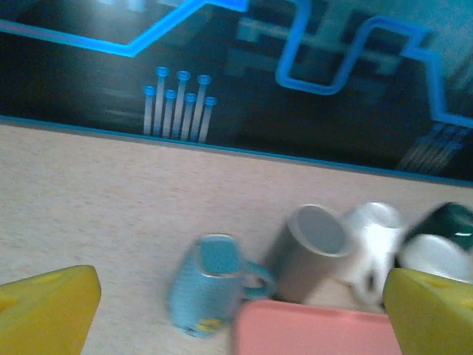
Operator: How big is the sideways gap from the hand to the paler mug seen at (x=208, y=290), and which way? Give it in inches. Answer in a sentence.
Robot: Laterally, the paler mug seen at (x=208, y=290) lies away from the gripper tips by 1.2 inches to the left.
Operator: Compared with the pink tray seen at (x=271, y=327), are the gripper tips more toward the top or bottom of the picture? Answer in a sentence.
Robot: The gripper tips are closer to the top edge than the pink tray seen at (x=271, y=327).
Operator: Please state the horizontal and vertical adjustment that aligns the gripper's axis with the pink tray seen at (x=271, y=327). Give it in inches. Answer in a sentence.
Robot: The alignment correction needed for the pink tray seen at (x=271, y=327) in the tool frame is 1.5 inches to the right and 9.4 inches down.
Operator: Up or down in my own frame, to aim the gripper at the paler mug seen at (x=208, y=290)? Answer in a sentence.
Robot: To aim directly at the paler mug seen at (x=208, y=290), the end effector must shift, in its own frame, down.
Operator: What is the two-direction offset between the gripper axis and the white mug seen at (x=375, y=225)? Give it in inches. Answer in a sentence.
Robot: The sideways and vertical offset from the gripper's axis to the white mug seen at (x=375, y=225) is 6.6 inches to the right and 5.6 inches down.
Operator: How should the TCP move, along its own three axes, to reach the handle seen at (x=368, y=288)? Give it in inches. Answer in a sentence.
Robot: The hand-frame displacement from the fingertips to the handle seen at (x=368, y=288) is 6.8 inches to the right, 9.2 inches down and 8.3 inches forward.
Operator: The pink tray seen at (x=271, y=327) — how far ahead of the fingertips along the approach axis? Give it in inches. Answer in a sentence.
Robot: Along where the gripper points, the separation between its tips and the pink tray seen at (x=271, y=327) is 6.0 inches.
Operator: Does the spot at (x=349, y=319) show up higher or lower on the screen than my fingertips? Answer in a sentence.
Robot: In the photo, the spot at (x=349, y=319) appears lower than the fingertips.
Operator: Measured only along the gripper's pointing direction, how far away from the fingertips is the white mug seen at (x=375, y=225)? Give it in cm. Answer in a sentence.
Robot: The remaining forward travel before the fingers are even with the white mug seen at (x=375, y=225) is 22.7 centimetres.
